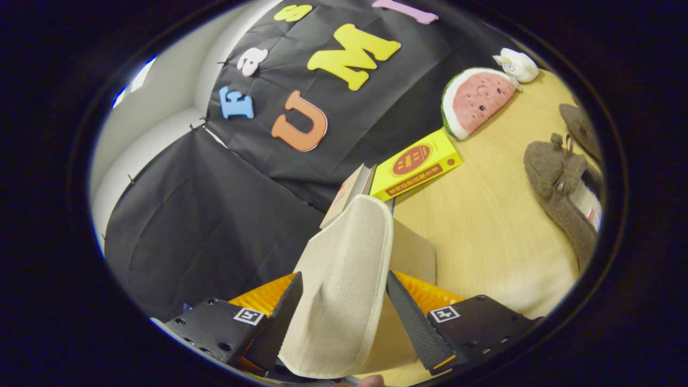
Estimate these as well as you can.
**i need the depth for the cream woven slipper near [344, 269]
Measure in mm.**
130 millimetres

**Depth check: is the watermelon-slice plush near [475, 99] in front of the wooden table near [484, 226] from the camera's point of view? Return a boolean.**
false

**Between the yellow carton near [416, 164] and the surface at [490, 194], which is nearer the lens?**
the surface at [490, 194]

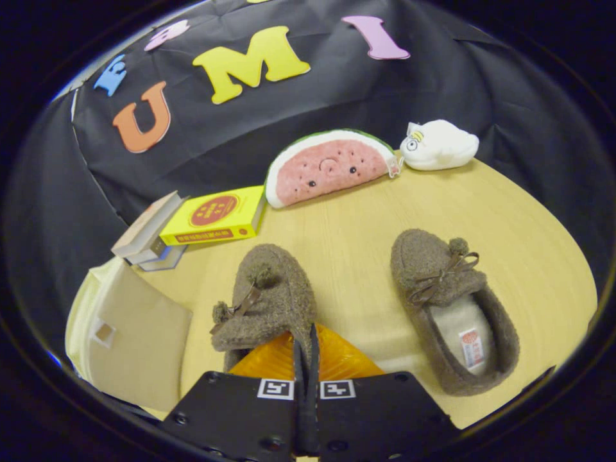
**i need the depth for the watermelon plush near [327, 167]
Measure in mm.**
414 millimetres

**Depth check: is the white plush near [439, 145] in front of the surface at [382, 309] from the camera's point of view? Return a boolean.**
false

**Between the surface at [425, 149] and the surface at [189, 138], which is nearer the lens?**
the surface at [425, 149]

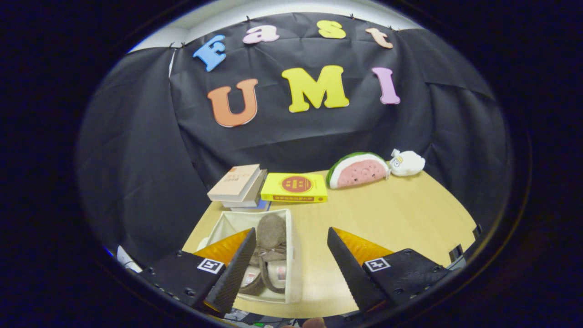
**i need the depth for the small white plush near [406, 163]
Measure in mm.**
577 millimetres

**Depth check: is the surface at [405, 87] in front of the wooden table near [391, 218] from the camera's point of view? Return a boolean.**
false

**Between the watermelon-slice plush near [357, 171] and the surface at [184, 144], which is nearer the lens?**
the watermelon-slice plush near [357, 171]

